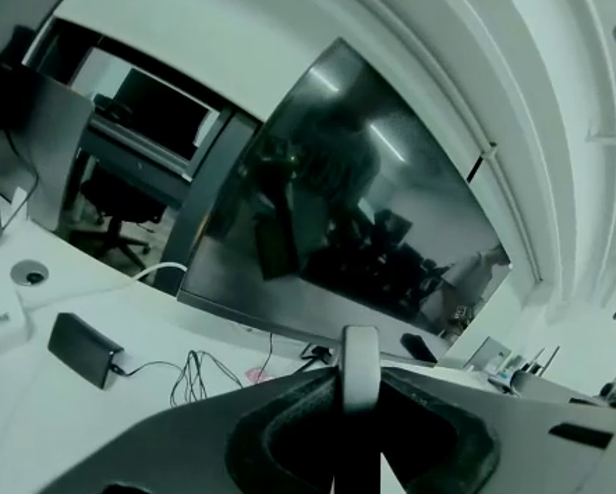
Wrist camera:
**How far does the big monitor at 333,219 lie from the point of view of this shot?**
0.252 m.

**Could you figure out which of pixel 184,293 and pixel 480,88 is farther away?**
Pixel 480,88.

